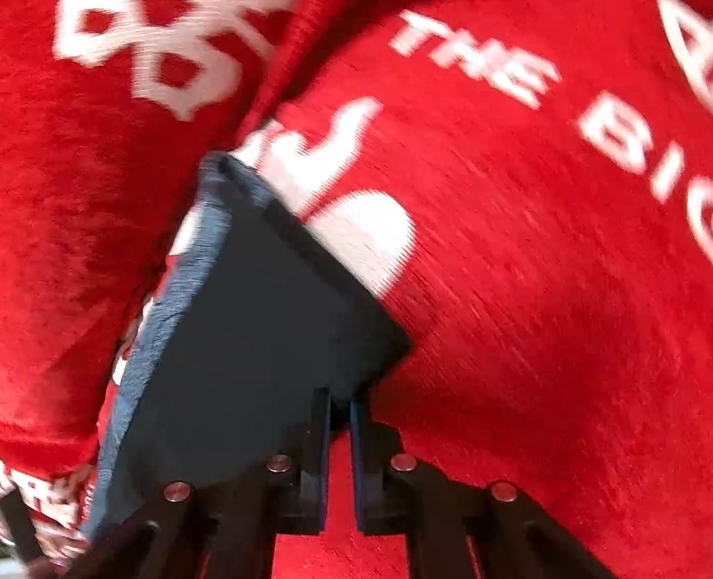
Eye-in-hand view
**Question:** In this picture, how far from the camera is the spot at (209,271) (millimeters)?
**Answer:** Depth: 181 mm.

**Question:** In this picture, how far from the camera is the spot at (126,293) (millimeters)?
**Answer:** Depth: 246 mm.

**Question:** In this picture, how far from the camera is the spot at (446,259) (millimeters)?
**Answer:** Depth: 123 mm.

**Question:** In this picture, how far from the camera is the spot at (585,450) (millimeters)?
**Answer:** Depth: 83 mm.

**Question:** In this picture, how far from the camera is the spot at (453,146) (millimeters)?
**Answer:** Depth: 125 mm.

